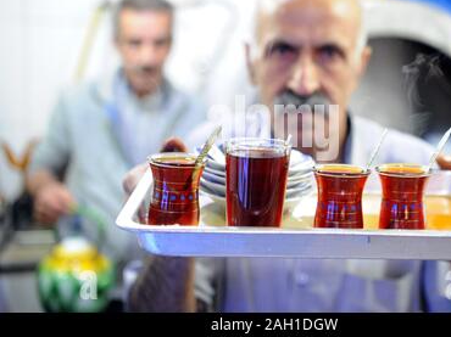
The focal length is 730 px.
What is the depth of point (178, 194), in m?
0.819
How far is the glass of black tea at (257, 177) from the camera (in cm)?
80.6
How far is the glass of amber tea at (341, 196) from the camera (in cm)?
82.4
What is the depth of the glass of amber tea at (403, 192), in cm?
83.5
